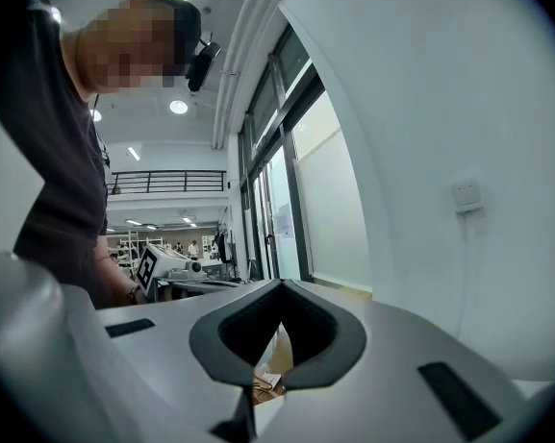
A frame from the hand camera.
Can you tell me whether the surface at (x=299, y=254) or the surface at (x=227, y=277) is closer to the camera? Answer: the surface at (x=299, y=254)
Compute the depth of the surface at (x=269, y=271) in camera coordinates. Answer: 7.8ft
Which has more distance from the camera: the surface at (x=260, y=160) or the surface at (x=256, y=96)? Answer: the surface at (x=256, y=96)
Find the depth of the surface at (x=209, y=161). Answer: 15.8ft
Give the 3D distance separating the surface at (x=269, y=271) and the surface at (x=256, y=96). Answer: 13.1ft
